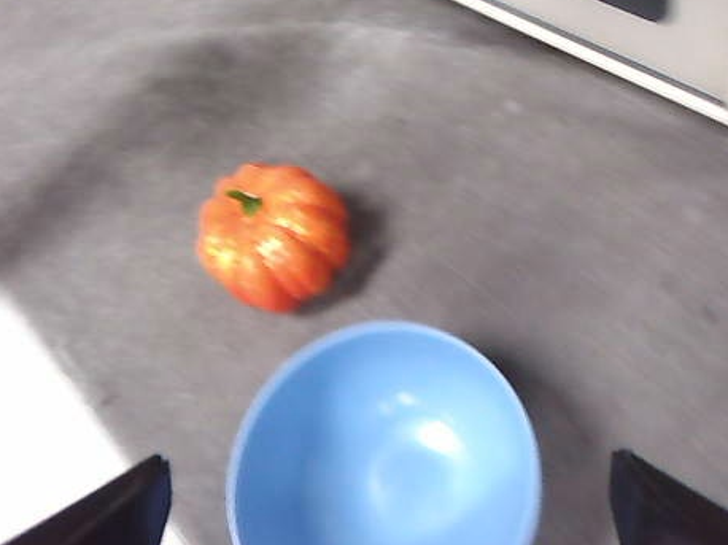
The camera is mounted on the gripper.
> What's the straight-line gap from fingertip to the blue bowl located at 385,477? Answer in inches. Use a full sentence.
The gap between the jaw tips and the blue bowl located at 385,477 is about 9.3 inches.
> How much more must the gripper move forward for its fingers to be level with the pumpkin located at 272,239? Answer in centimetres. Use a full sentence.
In the gripper's forward direction, the gap from the tips to the pumpkin located at 272,239 measures 26.0 centimetres.
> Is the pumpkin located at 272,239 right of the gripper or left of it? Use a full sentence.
Horizontally, the pumpkin located at 272,239 is offset from the gripper to the left.
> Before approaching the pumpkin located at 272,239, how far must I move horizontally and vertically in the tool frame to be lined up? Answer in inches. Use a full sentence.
The alignment correction needed for the pumpkin located at 272,239 in the gripper's frame is 2.4 inches to the left and 1.3 inches down.
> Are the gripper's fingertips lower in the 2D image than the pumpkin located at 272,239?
Yes.
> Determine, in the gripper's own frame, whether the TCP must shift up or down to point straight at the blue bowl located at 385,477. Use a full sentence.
For pointing at the blue bowl located at 385,477, the required vertical shift in the end effector's frame is down.
